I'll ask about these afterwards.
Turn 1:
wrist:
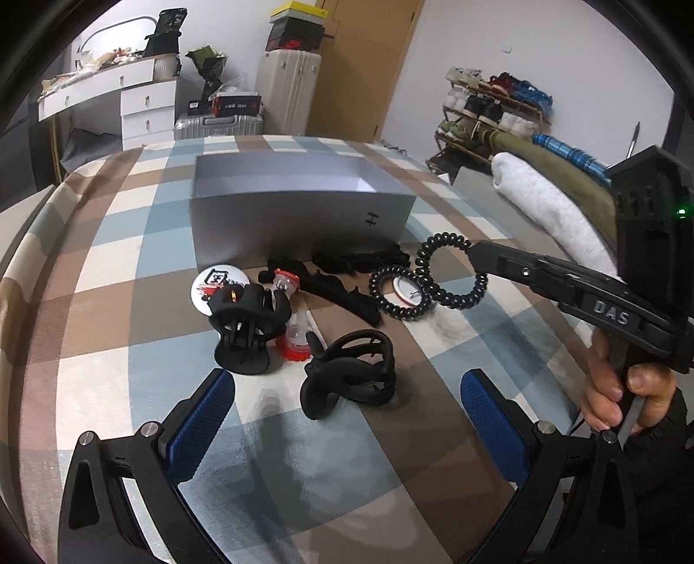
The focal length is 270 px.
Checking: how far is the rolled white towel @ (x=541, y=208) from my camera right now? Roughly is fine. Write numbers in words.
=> thirty-three centimetres
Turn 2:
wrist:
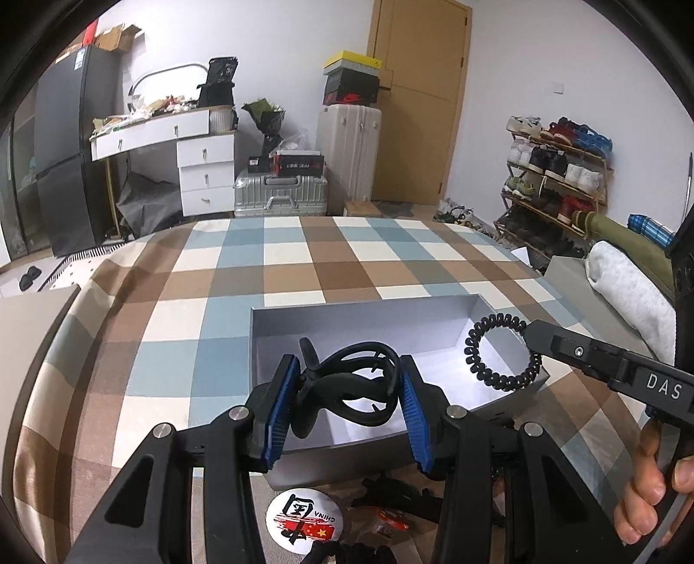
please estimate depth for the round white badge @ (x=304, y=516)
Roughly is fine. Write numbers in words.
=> eleven centimetres
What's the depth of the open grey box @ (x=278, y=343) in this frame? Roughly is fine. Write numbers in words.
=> eighteen centimetres
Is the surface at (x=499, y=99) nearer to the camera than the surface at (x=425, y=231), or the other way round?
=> the surface at (x=425, y=231)
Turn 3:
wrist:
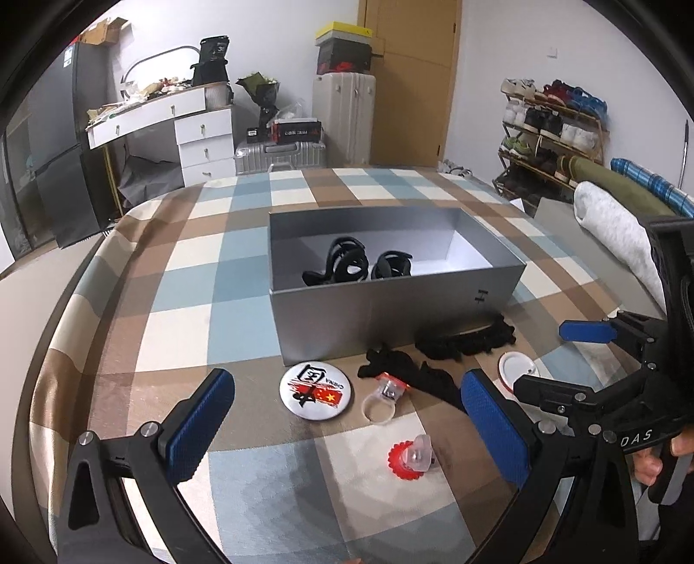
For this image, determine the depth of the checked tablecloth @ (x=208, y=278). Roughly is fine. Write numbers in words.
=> twenty-three centimetres
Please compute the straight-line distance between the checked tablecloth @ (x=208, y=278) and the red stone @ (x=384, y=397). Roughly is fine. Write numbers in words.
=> nineteen centimetres
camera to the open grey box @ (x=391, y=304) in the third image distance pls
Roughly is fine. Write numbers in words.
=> fifteen centimetres
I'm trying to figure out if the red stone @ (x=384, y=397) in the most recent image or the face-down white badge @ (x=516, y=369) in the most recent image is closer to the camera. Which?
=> the red stone
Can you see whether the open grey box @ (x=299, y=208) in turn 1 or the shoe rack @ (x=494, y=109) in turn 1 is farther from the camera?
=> the shoe rack
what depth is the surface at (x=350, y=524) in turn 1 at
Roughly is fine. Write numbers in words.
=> nine centimetres
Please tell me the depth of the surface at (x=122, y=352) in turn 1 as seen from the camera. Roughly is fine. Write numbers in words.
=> twelve centimetres
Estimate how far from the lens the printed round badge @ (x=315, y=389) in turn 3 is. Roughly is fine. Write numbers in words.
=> fifteen centimetres
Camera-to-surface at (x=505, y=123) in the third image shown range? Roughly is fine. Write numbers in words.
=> one hundred fifteen centimetres
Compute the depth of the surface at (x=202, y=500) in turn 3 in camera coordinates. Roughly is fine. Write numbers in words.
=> ten centimetres
